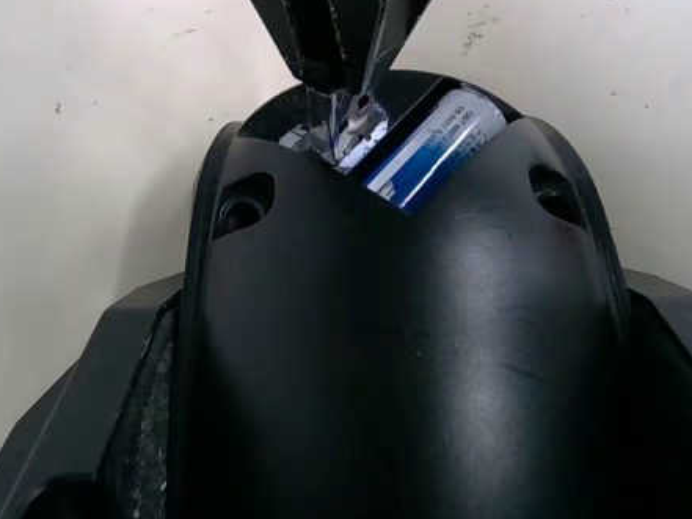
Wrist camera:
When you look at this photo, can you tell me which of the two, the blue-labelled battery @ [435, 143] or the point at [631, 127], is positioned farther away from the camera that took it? the point at [631, 127]
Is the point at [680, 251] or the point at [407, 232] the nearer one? the point at [407, 232]
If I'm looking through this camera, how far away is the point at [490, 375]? about 7.5 cm
